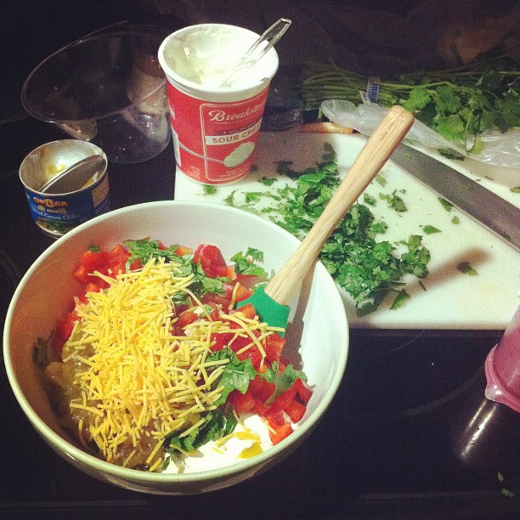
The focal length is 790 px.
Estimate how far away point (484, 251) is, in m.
0.75
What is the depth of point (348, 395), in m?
0.66
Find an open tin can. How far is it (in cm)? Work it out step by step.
Location: (63, 203)
Endpoints: (55, 141), (70, 229)
Size in pixels = √((70 − 55)² + (229 − 141)²) = 89 px
Actual size ≈ 8.0 cm
Distance = focal length × actual size ÷ size in pixels = 790 × 8.0 ÷ 89 = 71.0 cm
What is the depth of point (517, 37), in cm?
90.6
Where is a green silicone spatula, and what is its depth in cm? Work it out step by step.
Location: (330, 217)
Endpoints: (262, 319), (405, 110)
Size in pixels = √((405 − 262)² + (319 − 110)²) = 253 px
Actual size ≈ 20.2 cm
Distance = focal length × actual size ÷ size in pixels = 790 × 20.2 ÷ 253 = 63.1 cm
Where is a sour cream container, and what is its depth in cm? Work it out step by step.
Location: (211, 104)
Endpoints: (211, 24), (219, 183)
Size in pixels = √((219 − 211)² + (183 − 24)²) = 159 px
Actual size ≈ 14.7 cm
Distance = focal length × actual size ÷ size in pixels = 790 × 14.7 ÷ 159 = 73.0 cm
